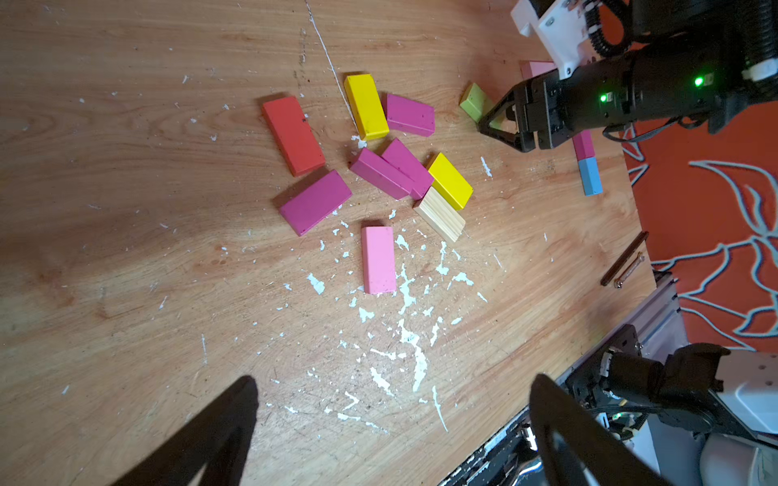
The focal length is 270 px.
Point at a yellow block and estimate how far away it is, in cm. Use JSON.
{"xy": [360, 85], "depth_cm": 26.9}
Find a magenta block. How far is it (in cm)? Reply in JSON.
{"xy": [320, 199], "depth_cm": 24.1}
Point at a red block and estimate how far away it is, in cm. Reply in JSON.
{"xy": [287, 122], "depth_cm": 23.5}
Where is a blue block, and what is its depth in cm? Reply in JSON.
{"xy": [587, 166], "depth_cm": 43.9}
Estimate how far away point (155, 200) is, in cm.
20.0
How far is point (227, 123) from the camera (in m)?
0.226
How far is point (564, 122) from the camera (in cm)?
28.9
